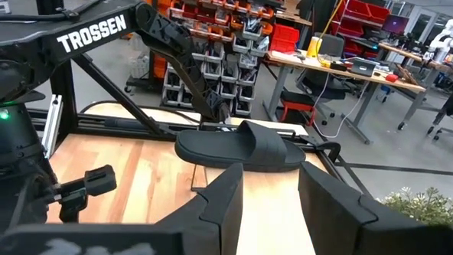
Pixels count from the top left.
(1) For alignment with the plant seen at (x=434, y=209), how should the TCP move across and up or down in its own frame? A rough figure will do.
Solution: The gripper should go 27 cm right and 18 cm down.
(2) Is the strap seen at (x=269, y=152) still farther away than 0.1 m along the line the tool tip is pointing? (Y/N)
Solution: Y.
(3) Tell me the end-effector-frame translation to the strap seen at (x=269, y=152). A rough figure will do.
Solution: In the end effector's own frame, reaching the strap seen at (x=269, y=152) takes a move of 3 cm right, 13 cm down and 29 cm forward.
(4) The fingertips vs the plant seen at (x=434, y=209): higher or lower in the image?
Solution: The fingertips are higher in the image.
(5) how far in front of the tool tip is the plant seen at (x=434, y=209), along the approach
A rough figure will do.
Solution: Close to 21 cm.
